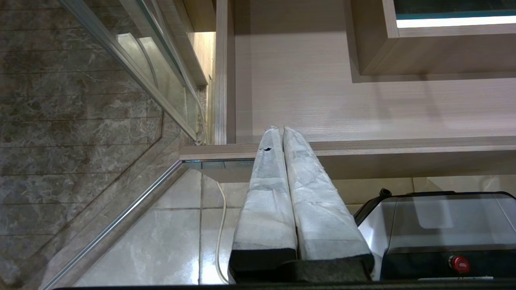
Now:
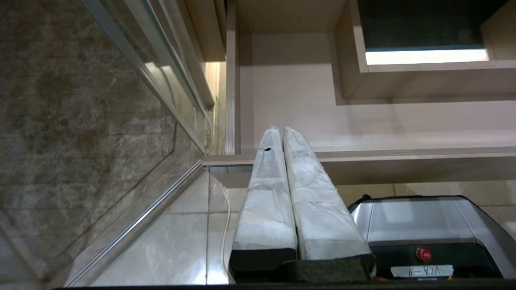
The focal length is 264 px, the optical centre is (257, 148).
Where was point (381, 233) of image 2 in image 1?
[409, 238]
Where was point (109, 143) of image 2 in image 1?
[88, 129]
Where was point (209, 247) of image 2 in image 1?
[202, 247]
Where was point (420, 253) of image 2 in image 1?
[454, 262]
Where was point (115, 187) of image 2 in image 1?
[95, 179]
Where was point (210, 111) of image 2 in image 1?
[202, 92]
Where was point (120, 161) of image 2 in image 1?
[100, 150]
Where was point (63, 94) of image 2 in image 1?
[34, 72]
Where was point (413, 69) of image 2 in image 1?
[456, 33]
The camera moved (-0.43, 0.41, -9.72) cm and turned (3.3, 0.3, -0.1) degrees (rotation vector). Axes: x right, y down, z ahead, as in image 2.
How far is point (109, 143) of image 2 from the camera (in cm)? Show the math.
Same point in image 1: (88, 129)
Lens distortion: small
Without the rotation = (88, 129) rotated by (-3.3, -0.3, 0.1) degrees = (86, 144)
Parallax in x = 86 - 109 = -23 px
Pixels from centre = 86 - 257 = -171 px
Depth = (focal length * move right - pixels from centre * move ahead) / parallax = (264 * (-0.43) - (-171) * (-9.72)) / (-23) = (-113.52 - 1662.12) / (-23) = -1775.64 / (-23) = 77.2 cm
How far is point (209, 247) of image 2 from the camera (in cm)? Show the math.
Same point in image 1: (202, 247)
Lens distortion: small
Without the rotation = (202, 247) rotated by (-3.3, -0.3, 0.1) degrees = (199, 265)
Parallax in y = 265 - 247 = 18 px
Pixels from centre = 265 - 148 = 117 px
Depth = (focal length * move down - pixels from centre * move ahead) / parallax = (264 * 0.41 - 117 * (-9.72)) / 18 = (108.24 - (-1137.24)) / 18 = 1245.48 / 18 = 69.2 cm
